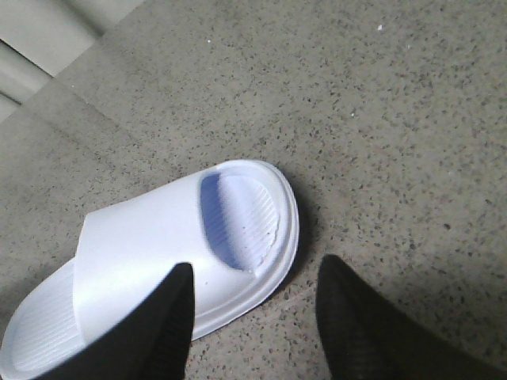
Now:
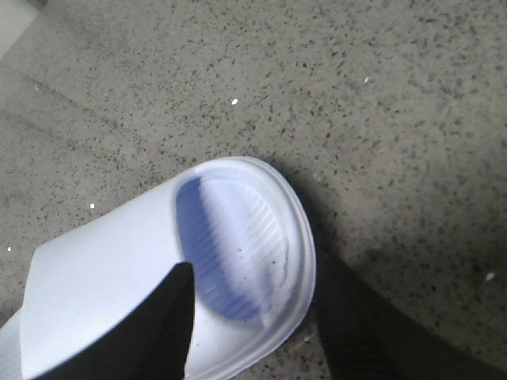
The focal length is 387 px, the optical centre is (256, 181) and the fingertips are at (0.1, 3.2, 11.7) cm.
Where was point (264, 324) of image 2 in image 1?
[256, 275]
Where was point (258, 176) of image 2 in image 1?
[264, 172]
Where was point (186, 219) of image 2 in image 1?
[207, 201]
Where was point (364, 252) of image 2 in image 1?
[336, 235]
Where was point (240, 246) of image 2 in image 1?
[245, 225]
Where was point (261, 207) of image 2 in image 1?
[263, 195]
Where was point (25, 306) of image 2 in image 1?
[78, 254]
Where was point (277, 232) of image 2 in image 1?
[273, 212]
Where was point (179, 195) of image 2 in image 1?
[203, 185]
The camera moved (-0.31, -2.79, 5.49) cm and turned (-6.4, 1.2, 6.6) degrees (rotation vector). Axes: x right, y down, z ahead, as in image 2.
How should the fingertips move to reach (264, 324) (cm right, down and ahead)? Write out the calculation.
Same point in image 1: (256, 275)
Lens distortion: small
Corrected for the turn = (256, 275) rotated by (6.4, -1.2, -6.6) degrees = (256, 230)
Disparity in y = 230 - 324 = -94 px
Pixels from centre = 230 - 181 = 49 px
Depth = (focal length × move down - pixels from centre × move ahead) / disparity = (387 × (-2.79) - 49 × 5.49) / (-94) = (-1079.73 - 269.01) / (-94) = -1348.74 / (-94) = 14.3 cm
Right of the camera = (x - centre x) × depth / focal length = (264 - 256) × 14.3 / 387 = 0.3 cm
Down from the camera = (y - centre y) × depth / focal length = (324 - 181) × 14.3 / 387 = 5.3 cm
From the fingertips = (right, down, depth) - fingertips = (0.3, 5.3, 14.3) - (0.1, 3.2, 11.7) = (0.2, 2.1, 2.6) cm
If I closed now, would that point be between the fingertips? no
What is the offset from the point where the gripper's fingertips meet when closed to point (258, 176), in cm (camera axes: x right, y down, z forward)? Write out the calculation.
Same point in image 1: (264, 172)
Lens distortion: small
Corrected for the turn = (264, 172) rotated by (6.4, -1.2, -6.6) degrees = (252, 128)
Disparity in y = 128 - 176 = -48 px
Pixels from centre = 128 - 181 = -53 px
Depth = (focal length × move down - pixels from centre × move ahead) / disparity = (387 × (-2.79) - (-53) × 5.49) / (-48) = (-1079.73 - (-290.97)) / (-48) = -788.76 / (-48) = 16.4 cm
Right of the camera = (x - centre x) × depth / focal length = (258 - 256) × 16.4 / 387 = 0.1 cm
Down from the camera = (y - centre y) × depth / focal length = (176 - 181) × 16.4 / 387 = -0.2 cm
From the fingertips = (right, down, depth) - fingertips = (0.1, -0.2, 16.4) - (0.1, 3.2, 11.7) = (0.0, -3.4, 4.7) cm
If I closed now, would that point be between the fingertips? no
